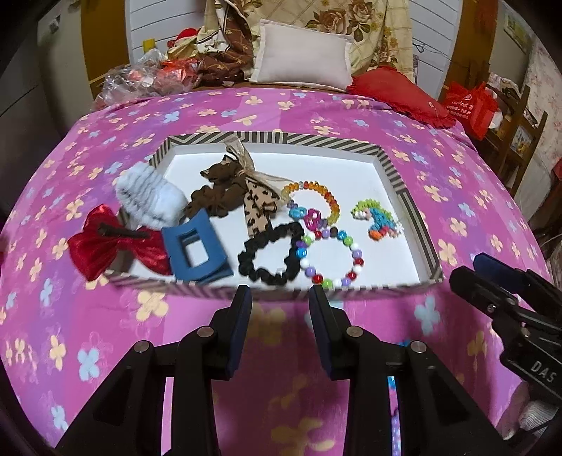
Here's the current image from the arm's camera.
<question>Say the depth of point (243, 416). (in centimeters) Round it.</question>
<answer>Roughly 12 centimeters</answer>
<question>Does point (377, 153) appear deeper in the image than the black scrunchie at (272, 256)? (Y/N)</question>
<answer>Y</answer>
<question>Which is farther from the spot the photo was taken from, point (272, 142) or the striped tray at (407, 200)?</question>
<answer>Point (272, 142)</answer>
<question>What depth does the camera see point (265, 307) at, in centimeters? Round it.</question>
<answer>Roughly 18 centimeters</answer>
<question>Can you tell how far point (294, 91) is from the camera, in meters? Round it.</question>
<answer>Roughly 0.51 meters</answer>
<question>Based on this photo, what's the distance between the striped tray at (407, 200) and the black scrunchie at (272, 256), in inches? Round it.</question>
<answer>Roughly 7 inches</answer>
